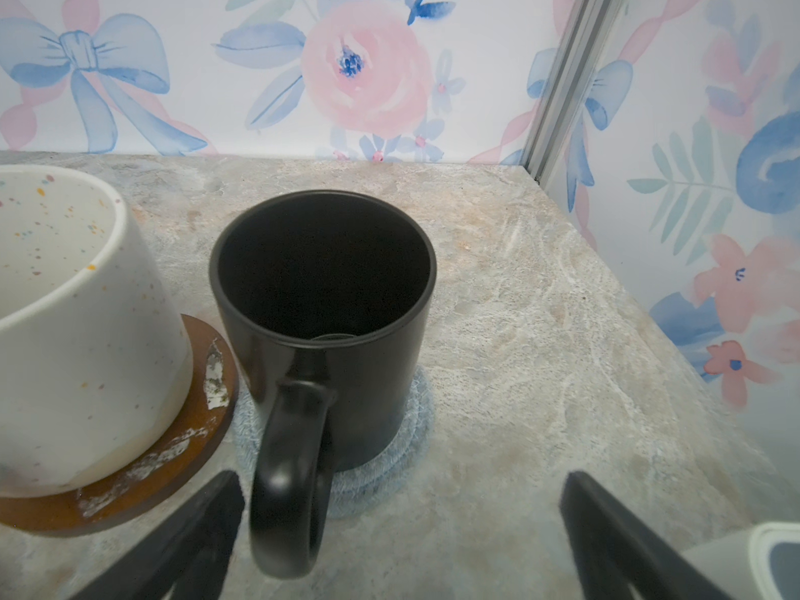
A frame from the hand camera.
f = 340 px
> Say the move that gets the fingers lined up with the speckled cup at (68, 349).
left: 9.6cm, then up: 3.0cm
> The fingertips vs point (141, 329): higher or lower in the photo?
lower
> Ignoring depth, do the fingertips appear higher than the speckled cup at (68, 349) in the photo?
no
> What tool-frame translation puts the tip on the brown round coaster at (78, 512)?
left: 13.0cm, then down: 4.9cm, then forward: 2.7cm
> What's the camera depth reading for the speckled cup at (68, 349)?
9.9cm
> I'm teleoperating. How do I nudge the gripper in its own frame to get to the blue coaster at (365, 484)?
left: 1.6cm, then down: 6.3cm, then forward: 4.8cm
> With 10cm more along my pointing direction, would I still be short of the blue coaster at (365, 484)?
no
